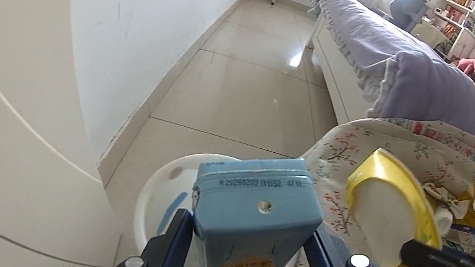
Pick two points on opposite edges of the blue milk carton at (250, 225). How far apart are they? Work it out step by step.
Actual size ≈ 5.1 cm
Endpoints: (194, 231), (322, 219)
Size in pixels = sqrt((322 - 194)^2 + (231 - 219)^2) = 129 px
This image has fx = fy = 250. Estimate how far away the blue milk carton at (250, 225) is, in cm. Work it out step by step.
Depth = focal length * actual size / size in pixels = 250 * 5.1 / 129 = 9.9 cm
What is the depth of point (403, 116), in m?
0.353
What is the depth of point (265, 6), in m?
2.244
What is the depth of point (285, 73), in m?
1.238
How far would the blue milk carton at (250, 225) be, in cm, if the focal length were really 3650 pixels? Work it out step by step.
Depth = focal length * actual size / size in pixels = 3650 * 5.1 / 129 = 144.3 cm
